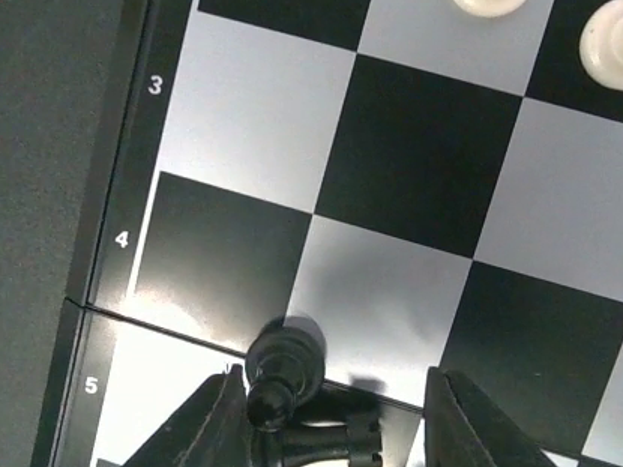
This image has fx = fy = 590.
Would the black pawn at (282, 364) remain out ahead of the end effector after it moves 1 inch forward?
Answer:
no
